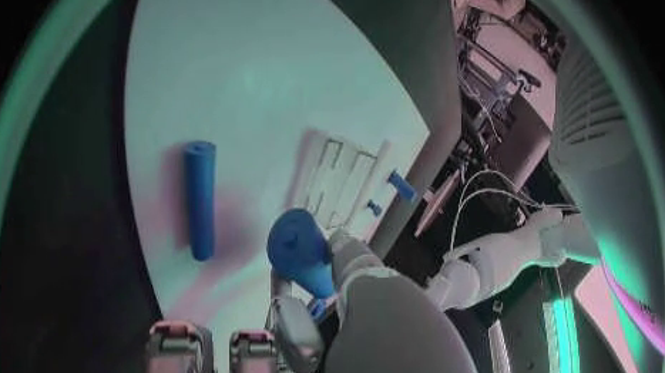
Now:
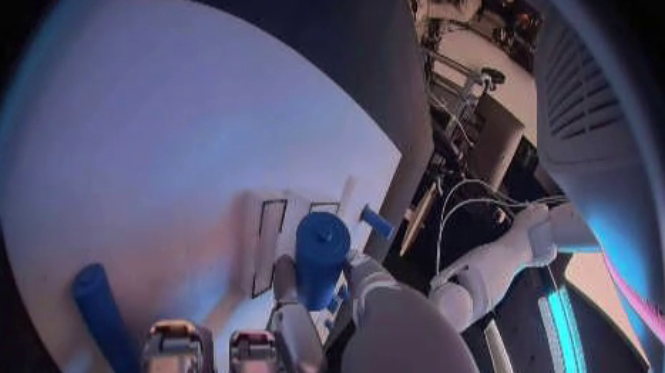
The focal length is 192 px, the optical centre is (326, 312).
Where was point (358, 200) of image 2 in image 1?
[389, 162]
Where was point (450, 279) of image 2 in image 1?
[461, 257]
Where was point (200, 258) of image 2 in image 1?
[273, 170]
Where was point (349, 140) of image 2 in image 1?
[390, 109]
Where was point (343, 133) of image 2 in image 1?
[387, 103]
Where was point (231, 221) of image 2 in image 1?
[300, 149]
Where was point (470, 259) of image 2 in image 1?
[482, 243]
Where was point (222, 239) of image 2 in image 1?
[291, 161]
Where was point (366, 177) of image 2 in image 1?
[398, 144]
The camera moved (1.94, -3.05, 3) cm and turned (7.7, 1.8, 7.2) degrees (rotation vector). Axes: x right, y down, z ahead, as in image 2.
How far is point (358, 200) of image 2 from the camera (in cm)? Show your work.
In image 1: (389, 162)
Lens distortion: too large to triangulate
Depth ≈ 20.6 cm
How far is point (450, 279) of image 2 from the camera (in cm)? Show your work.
In image 1: (461, 257)
Lens distortion: too large to triangulate
Depth ≈ 34.0 cm
